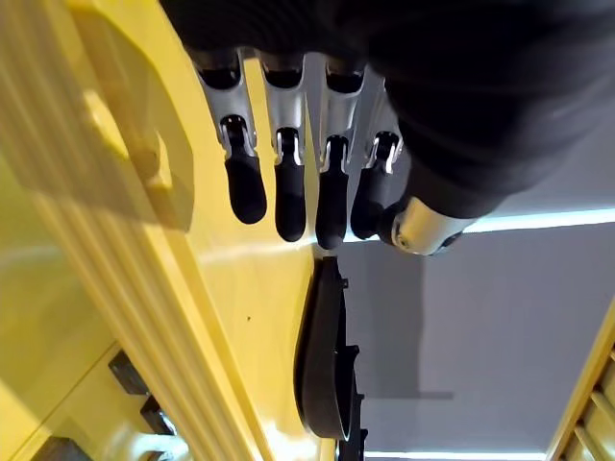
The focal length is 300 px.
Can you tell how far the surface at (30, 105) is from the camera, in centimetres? 7.8
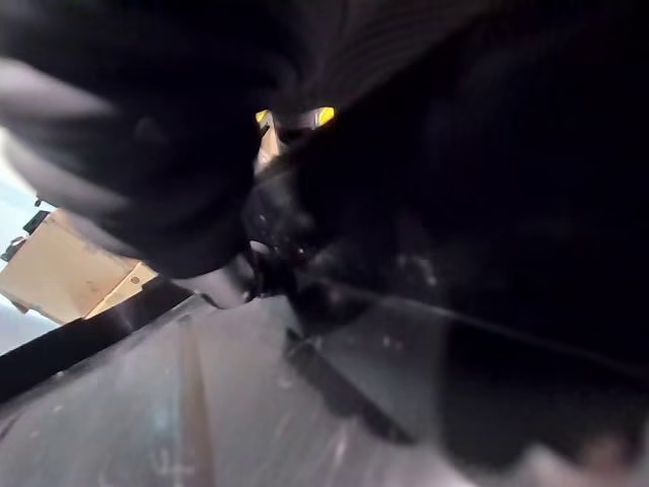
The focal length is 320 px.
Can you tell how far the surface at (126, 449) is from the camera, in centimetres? 7.9
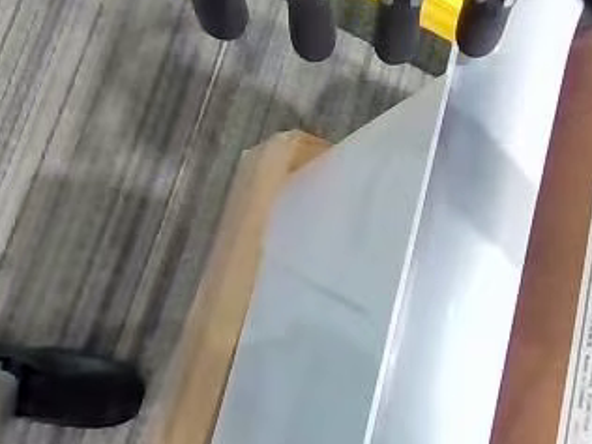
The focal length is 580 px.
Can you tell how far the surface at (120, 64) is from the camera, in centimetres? 60.6
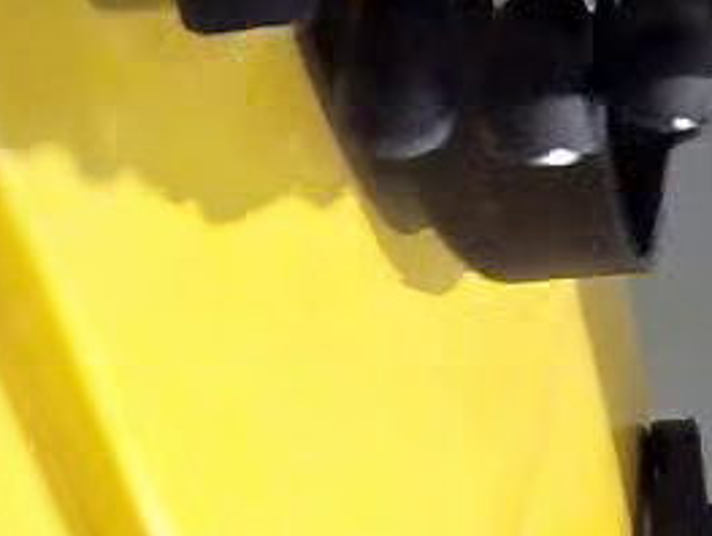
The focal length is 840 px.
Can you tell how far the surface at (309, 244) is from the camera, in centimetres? 12.4
